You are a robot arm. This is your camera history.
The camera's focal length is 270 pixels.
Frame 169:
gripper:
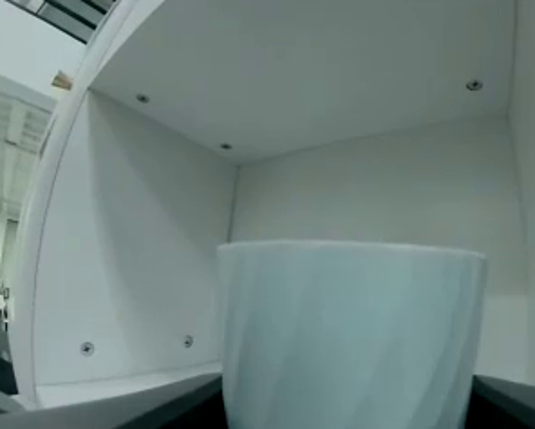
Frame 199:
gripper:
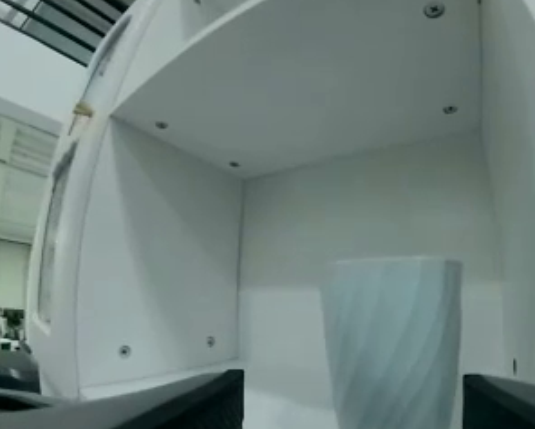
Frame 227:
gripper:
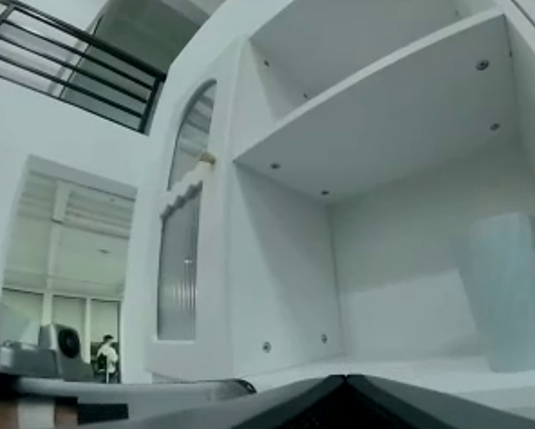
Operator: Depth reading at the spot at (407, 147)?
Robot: around 36.5 centimetres
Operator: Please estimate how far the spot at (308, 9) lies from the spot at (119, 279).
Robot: around 584.4 centimetres
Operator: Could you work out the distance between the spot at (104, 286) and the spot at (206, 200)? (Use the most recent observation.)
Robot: around 655.0 centimetres
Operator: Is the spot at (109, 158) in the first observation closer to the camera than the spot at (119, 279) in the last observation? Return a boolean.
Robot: true
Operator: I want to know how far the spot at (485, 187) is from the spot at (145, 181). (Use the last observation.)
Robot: around 193.9 centimetres
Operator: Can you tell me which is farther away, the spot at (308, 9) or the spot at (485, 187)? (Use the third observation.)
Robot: the spot at (308, 9)
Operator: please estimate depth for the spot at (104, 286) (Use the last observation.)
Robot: around 575.0 centimetres
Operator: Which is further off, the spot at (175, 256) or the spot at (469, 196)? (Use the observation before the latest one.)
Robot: the spot at (175, 256)
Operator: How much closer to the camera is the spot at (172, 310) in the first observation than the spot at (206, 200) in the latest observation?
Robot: 8.2 centimetres
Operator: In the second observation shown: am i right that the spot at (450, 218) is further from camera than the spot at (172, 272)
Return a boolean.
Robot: false
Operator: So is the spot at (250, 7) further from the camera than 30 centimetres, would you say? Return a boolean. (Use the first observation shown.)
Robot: false
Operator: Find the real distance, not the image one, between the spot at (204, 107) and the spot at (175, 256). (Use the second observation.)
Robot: around 18.9 centimetres
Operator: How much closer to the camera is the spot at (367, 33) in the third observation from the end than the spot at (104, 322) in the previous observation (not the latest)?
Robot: 10.6 centimetres
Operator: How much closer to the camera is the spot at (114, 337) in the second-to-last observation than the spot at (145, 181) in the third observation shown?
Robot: 159.6 centimetres
